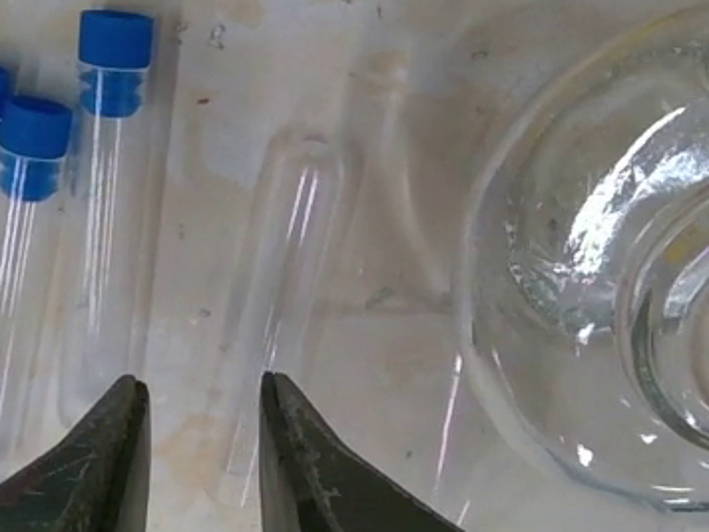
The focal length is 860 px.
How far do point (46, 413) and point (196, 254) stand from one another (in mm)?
49

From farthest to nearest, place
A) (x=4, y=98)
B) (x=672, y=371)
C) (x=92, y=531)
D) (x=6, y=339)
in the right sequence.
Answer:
(x=6, y=339) → (x=4, y=98) → (x=672, y=371) → (x=92, y=531)

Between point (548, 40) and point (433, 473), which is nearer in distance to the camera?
point (548, 40)

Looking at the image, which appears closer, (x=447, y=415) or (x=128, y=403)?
(x=128, y=403)

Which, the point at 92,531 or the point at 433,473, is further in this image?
the point at 433,473

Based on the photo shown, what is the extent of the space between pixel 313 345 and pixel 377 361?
1.3cm

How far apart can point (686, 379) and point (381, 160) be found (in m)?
0.067

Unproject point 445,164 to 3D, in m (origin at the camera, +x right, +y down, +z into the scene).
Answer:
(0.016, -0.019, 0.165)

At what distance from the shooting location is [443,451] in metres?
0.187

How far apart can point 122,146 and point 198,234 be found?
0.022 meters

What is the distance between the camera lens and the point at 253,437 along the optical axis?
18.3cm

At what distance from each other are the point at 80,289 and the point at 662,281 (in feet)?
0.347

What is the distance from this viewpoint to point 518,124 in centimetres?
16.2

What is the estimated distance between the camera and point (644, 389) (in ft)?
0.416

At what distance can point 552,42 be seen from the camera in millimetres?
158

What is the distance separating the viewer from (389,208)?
0.548 feet

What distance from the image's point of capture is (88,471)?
0.095 meters

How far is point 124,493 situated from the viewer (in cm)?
10.9

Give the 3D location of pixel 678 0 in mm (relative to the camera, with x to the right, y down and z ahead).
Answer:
(55, -46, 158)

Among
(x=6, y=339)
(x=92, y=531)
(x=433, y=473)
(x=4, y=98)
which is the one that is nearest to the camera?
(x=92, y=531)

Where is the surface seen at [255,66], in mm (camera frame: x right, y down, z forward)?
(-18, -36, 156)

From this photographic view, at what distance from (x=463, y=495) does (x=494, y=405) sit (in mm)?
23

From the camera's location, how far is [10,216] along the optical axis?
0.521ft
